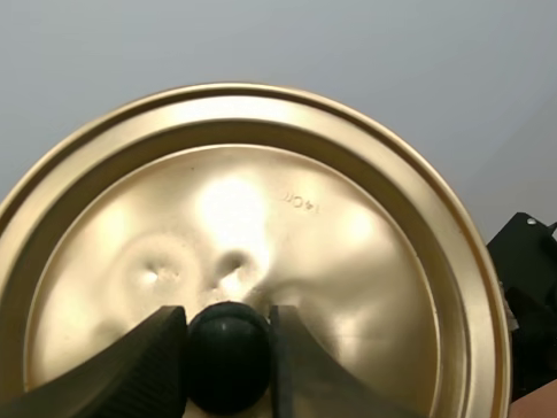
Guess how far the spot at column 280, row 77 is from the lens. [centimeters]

41.5 cm or so.

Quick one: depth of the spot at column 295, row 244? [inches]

Its depth is about 5.8 in.

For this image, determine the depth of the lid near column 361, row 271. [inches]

Estimated at 5.8 in.

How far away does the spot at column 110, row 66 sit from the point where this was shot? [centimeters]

Roughly 38.8 cm.

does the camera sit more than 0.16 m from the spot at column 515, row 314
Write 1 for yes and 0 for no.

1

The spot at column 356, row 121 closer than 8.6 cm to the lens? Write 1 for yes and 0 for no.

0

